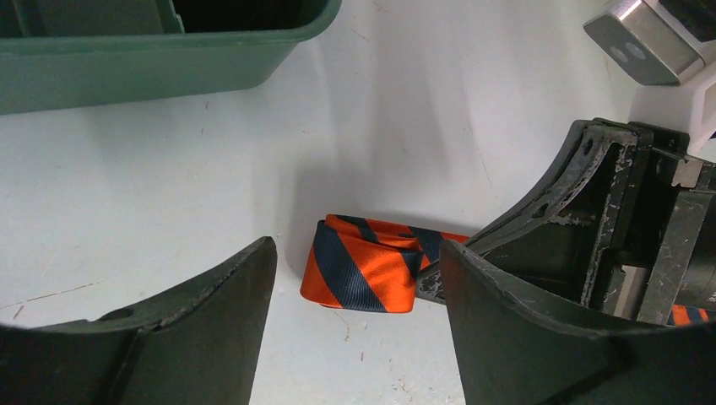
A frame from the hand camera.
side-to-side offset of the green organiser tray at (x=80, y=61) from fingertips
Measure in cm.
Answer:
9.0 to the left
Is the green organiser tray beyond where the jaws end up after a 1.9 cm advance along their pointing direction?
Answer:
yes
